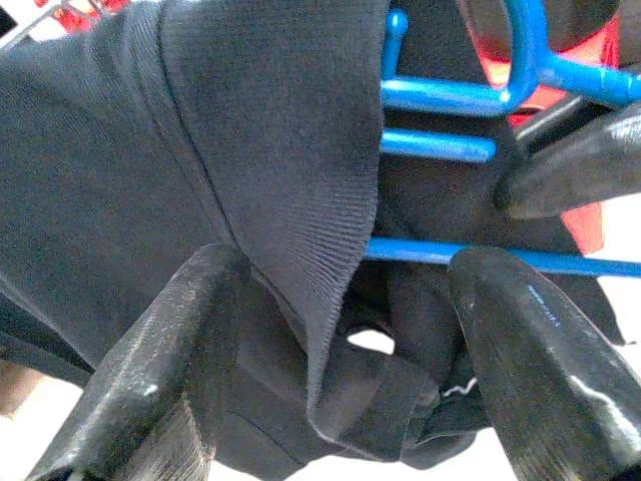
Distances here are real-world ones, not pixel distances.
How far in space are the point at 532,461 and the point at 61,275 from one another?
0.608 feet

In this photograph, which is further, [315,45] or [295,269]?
[295,269]

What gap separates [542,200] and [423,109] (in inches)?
2.14

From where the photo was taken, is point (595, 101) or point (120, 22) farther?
point (595, 101)

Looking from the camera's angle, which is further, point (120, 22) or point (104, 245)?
point (104, 245)

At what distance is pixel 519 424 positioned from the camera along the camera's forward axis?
6.9 cm

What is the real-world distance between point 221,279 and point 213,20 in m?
0.06

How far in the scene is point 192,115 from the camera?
0.11 meters

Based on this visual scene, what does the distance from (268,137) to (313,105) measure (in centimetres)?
1.6

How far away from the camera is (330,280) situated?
127 millimetres

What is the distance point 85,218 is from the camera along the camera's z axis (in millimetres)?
158

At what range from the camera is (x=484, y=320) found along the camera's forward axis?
0.08m

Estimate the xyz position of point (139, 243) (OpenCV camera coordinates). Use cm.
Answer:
(-7.5, 0.2, 16.4)

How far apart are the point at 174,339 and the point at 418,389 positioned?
153mm

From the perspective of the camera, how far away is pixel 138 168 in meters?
0.13

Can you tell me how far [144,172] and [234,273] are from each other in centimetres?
7.0

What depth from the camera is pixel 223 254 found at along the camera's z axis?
89 mm

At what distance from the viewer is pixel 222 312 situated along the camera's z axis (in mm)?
75

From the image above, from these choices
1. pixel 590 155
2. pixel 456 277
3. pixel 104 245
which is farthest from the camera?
pixel 104 245

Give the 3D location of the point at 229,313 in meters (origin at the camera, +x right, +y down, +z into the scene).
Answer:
(-0.019, 0.015, 0.080)

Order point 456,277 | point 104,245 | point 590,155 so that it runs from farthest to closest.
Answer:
point 104,245, point 590,155, point 456,277

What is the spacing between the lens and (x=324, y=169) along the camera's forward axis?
0.386ft

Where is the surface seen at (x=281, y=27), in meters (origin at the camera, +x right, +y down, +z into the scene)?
(-0.010, -0.051, 0.098)
